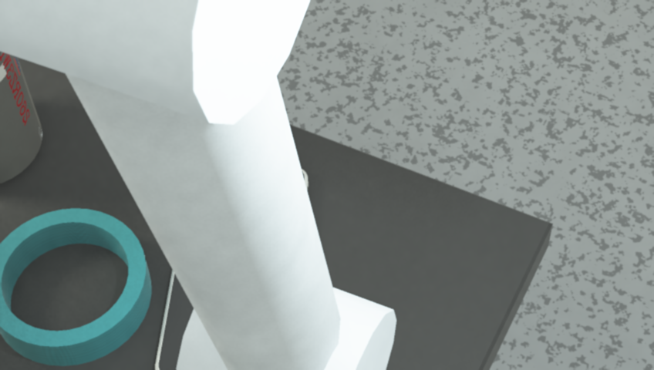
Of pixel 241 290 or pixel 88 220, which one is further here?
pixel 88 220

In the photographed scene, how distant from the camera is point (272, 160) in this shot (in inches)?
14.28

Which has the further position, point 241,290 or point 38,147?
point 38,147

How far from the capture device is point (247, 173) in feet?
1.16

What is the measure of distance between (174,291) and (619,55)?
1156mm

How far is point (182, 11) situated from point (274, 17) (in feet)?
0.15

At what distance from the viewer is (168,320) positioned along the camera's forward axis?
2.503 feet

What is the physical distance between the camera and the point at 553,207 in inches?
64.65

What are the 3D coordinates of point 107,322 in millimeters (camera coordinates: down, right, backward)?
(80, -127, -745)

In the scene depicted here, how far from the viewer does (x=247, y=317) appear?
1.435 ft

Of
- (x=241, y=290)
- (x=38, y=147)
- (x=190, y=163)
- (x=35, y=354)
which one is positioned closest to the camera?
(x=190, y=163)

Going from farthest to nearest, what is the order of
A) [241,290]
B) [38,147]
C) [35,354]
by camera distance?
[38,147] > [35,354] > [241,290]

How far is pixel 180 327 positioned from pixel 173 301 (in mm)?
18

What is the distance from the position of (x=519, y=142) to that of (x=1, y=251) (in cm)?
103.7

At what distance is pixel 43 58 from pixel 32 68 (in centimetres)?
62.8

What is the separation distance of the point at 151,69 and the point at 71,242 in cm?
55.7

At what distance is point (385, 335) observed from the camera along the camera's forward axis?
545 mm

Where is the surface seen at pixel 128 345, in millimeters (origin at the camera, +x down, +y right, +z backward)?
(96, -118, -763)

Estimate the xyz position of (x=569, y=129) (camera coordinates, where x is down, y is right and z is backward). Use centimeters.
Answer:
(-7.5, 32.4, -171.5)

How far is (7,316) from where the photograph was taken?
75.0 cm

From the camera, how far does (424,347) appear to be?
756 mm

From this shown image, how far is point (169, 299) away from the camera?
0.77 m
